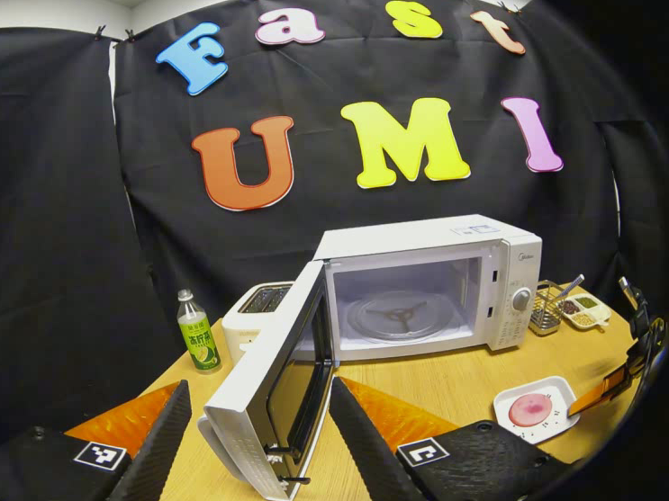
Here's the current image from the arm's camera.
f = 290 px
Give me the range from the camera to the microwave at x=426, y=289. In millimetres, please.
roughly 677 millimetres
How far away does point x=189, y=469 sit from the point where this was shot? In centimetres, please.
roughly 24.4 centimetres
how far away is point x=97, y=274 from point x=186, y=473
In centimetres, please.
roughly 63.3 centimetres
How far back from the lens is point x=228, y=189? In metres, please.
roughly 0.740 metres
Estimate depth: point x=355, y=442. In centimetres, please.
roughly 10.0 centimetres
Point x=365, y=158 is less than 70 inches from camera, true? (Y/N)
Y
